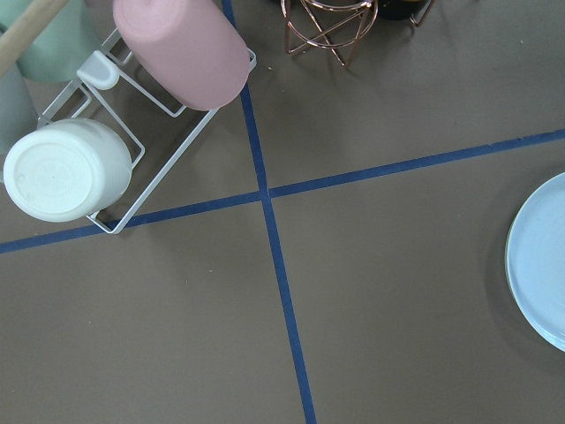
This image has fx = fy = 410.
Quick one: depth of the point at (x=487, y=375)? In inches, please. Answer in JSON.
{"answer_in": 15.7}

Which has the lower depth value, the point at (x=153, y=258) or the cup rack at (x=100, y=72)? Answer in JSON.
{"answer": "cup rack at (x=100, y=72)"}

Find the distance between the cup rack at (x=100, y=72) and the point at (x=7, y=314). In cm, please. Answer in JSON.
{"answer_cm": 28.2}

